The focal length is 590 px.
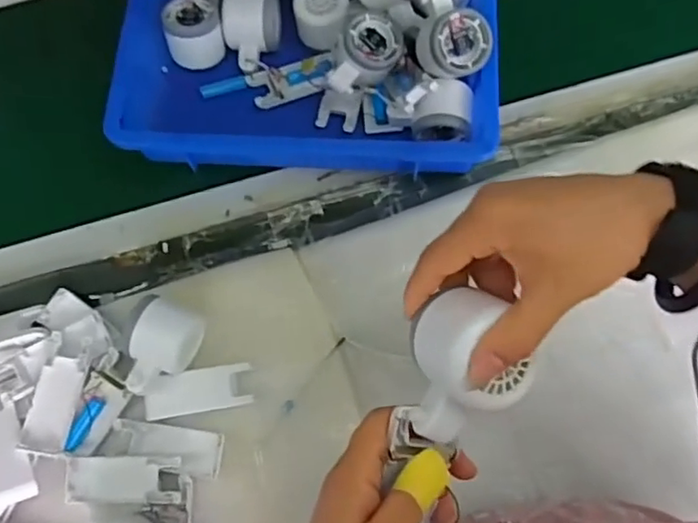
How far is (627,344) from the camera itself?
1.773 ft

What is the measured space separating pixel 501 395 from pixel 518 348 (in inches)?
1.21

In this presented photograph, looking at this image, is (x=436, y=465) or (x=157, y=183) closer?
(x=436, y=465)

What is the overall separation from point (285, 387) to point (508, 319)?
29.8cm

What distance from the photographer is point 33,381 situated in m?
0.53

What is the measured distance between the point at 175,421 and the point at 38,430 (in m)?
0.12

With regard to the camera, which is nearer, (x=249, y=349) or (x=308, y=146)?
(x=249, y=349)

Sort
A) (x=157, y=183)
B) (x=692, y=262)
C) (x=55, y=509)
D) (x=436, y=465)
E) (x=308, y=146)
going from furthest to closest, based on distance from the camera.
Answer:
(x=157, y=183) → (x=308, y=146) → (x=55, y=509) → (x=436, y=465) → (x=692, y=262)

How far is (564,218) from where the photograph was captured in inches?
11.00

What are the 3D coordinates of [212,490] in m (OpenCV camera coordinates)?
(-0.118, 0.199, 0.516)

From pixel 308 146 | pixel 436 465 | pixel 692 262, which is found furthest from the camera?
pixel 308 146

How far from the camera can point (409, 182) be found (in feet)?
1.96

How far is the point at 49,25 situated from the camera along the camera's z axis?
2.918 feet

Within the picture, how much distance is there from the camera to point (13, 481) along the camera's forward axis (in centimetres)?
50.5

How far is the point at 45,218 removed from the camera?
0.96 m

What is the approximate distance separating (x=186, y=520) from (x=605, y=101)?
572 mm

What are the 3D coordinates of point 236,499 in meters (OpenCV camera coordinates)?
(-0.097, 0.206, 0.513)

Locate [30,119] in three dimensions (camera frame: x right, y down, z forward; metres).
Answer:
(-0.491, -0.219, 0.919)

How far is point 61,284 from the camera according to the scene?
57.0 centimetres

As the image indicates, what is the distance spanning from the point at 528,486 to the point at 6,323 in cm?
50.0

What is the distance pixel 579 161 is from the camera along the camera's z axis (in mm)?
597

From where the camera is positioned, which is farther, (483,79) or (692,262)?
(483,79)

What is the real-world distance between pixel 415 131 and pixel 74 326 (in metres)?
0.37
